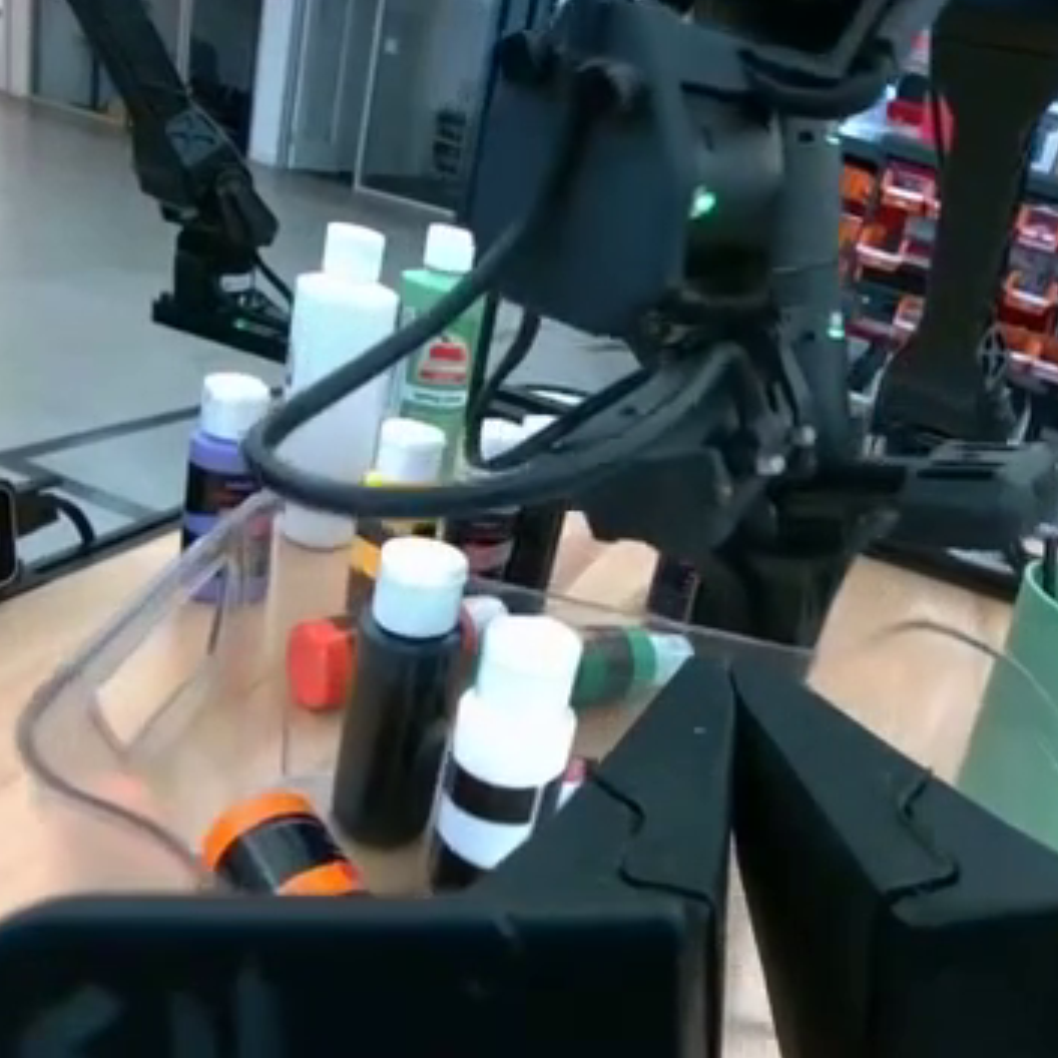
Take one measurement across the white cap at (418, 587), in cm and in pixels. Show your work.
Physical span ≈ 2.5 cm
Edges: (378, 579), (460, 596)
Span in pixels = √((460 − 378)² + (596 − 579)²) = 84 px
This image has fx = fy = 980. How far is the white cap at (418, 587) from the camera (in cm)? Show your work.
Distance = focal length × physical span / span in pixels = 980 × 2.5 / 84 = 29.2 cm
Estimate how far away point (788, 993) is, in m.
0.08
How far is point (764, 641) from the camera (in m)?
0.36
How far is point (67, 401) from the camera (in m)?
2.79
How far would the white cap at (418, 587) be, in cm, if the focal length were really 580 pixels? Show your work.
Distance = focal length × physical span / span in pixels = 580 × 2.5 / 84 = 17.3 cm
